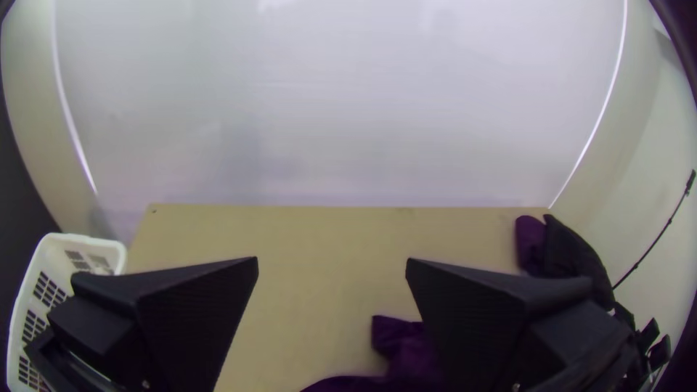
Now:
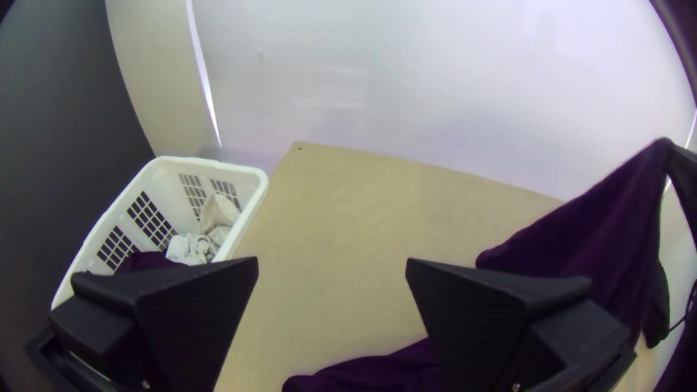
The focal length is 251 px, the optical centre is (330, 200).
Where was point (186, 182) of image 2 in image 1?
[72, 257]
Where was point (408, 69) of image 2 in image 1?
[246, 108]
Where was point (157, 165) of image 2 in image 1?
[46, 243]
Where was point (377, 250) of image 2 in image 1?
hidden
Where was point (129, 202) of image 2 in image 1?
[33, 283]
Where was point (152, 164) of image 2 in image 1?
[43, 242]
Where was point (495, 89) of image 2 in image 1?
[346, 110]
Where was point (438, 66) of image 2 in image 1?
[277, 99]
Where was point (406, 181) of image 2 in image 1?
[253, 232]
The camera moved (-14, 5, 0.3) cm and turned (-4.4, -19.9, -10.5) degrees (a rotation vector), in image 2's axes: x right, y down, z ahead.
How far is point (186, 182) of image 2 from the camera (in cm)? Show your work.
Same point in image 1: (72, 257)
Lens distortion: too large to triangulate
Estimated depth ≈ 58.9 cm
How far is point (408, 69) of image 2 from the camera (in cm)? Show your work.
Same point in image 1: (246, 108)
Lens distortion: too large to triangulate
Estimated depth ≈ 49.2 cm
